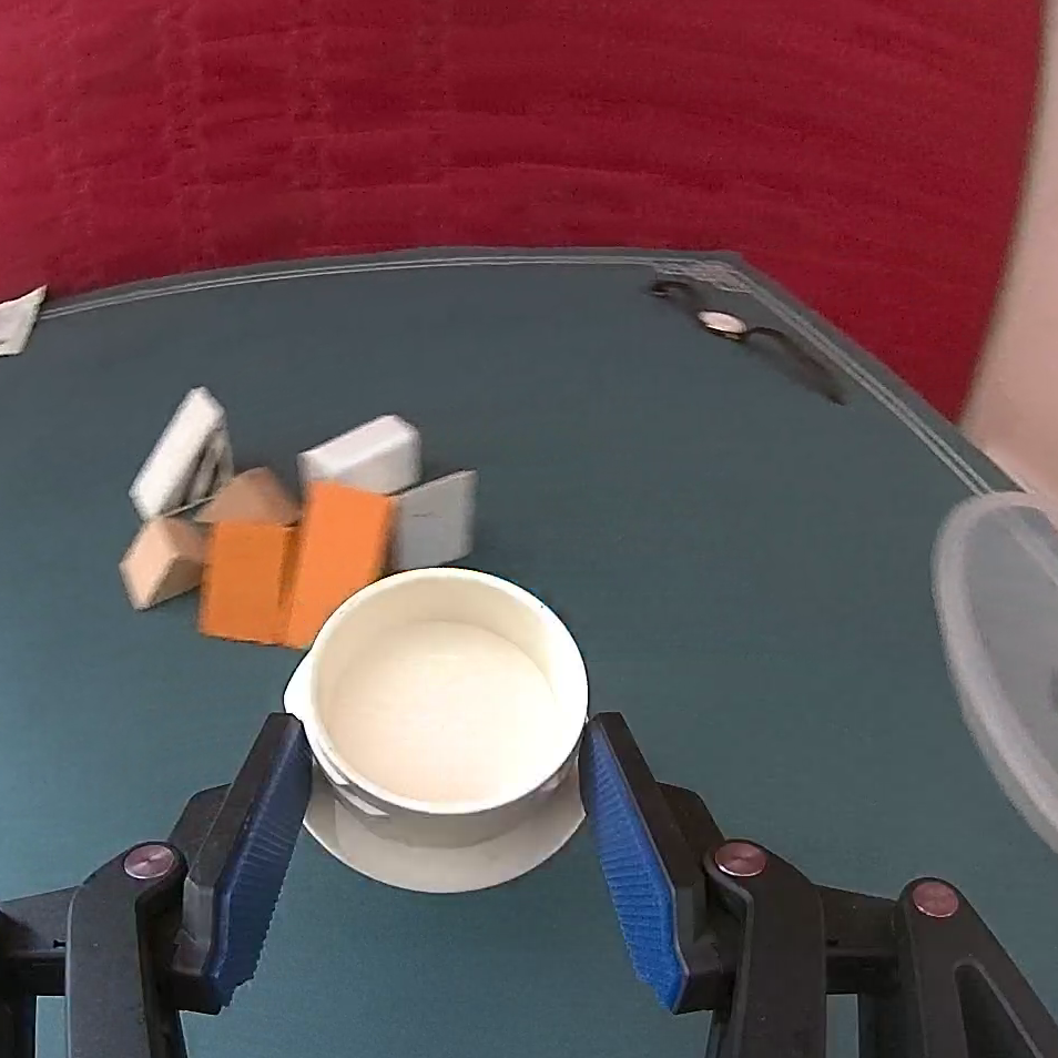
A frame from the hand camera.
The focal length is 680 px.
Which direction, left or right in the image, do you nudge the grey-white block at (x=431, y=519) to move it farther from the paper slip? -> right
Suppose someone exchanges the positions of the paper slip and the grey-white block at (x=431, y=519); where would the grey-white block at (x=431, y=519) sit relative to the paper slip in the photo, left or right? -> left
